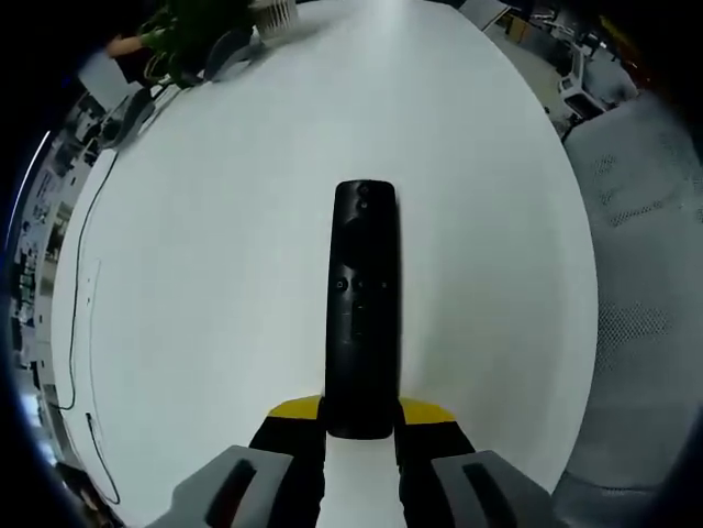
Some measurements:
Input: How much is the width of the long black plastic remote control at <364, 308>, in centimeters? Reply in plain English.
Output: The width of the long black plastic remote control at <364, 308> is 3.7 cm.
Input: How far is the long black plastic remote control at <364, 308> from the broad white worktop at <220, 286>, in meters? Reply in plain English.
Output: The long black plastic remote control at <364, 308> and the broad white worktop at <220, 286> are 0.105 m apart.
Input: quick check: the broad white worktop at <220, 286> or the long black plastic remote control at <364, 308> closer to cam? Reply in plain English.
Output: Between the broad white worktop at <220, 286> and the long black plastic remote control at <364, 308>, the one more in the foreground is the long black plastic remote control.
